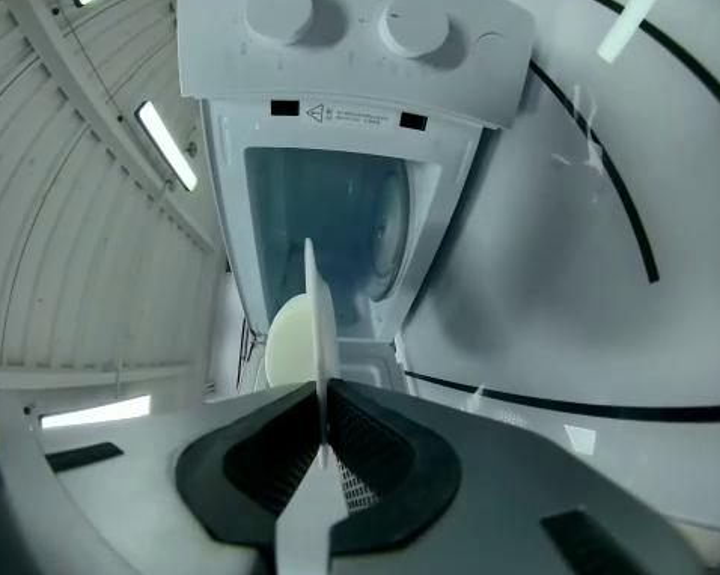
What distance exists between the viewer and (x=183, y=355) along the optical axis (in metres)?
2.661

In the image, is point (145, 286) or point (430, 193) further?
point (145, 286)

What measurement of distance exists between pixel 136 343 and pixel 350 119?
9.620 feet

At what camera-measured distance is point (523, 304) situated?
0.524ft

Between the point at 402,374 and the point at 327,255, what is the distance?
12.25 inches

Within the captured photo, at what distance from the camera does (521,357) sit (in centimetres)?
15.7

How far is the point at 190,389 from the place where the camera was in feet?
9.106

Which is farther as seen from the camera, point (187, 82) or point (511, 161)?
point (511, 161)

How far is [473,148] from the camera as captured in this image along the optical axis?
0.566 feet

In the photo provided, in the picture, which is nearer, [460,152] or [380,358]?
[460,152]

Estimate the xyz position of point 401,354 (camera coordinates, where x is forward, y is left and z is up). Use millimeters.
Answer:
(383, -71, -114)

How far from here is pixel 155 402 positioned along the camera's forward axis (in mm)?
1970

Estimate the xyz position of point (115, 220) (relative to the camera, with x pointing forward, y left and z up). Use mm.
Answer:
(1320, 2213, 591)

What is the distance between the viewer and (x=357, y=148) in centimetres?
16.8

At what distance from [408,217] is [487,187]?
9.2 cm

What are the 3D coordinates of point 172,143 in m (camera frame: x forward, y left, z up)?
(1.517, 1.794, 1.408)

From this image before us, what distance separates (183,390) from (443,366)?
3.781 m

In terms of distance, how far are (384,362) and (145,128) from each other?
244.9cm

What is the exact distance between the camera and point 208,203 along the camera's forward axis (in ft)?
10.117

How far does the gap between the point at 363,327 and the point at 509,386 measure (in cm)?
25.5

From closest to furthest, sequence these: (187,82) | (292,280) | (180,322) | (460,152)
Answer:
(187,82) → (460,152) → (292,280) → (180,322)

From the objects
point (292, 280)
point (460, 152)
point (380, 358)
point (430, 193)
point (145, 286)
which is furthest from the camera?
point (145, 286)

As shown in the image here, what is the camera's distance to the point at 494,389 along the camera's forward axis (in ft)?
0.593
